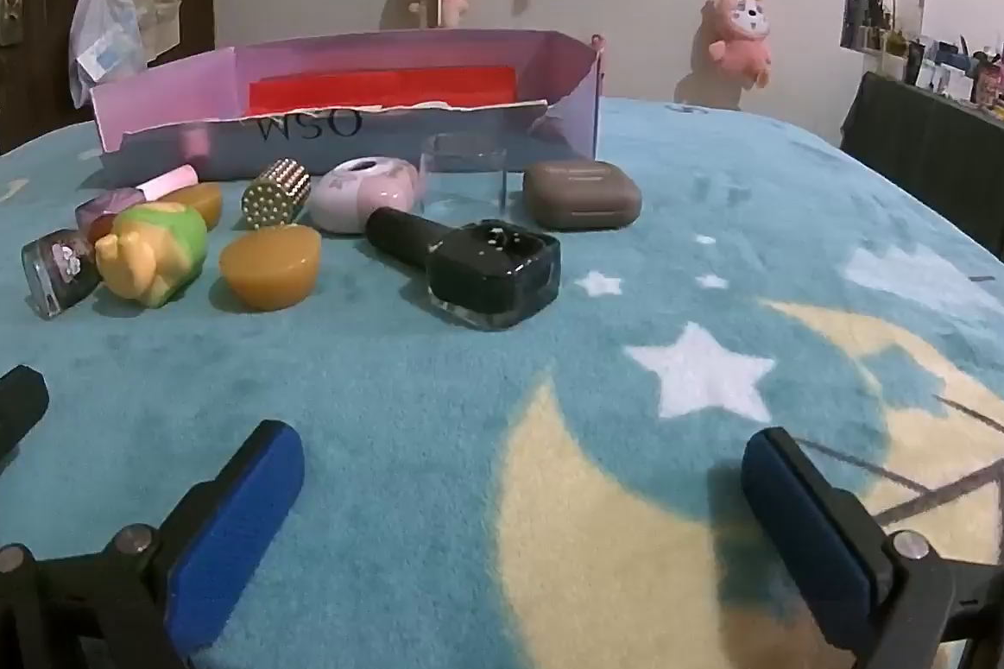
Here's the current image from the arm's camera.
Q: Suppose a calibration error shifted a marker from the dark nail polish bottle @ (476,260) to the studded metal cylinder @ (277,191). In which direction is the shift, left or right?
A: left
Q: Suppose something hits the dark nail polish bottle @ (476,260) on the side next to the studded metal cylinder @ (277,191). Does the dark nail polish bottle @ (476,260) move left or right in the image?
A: right
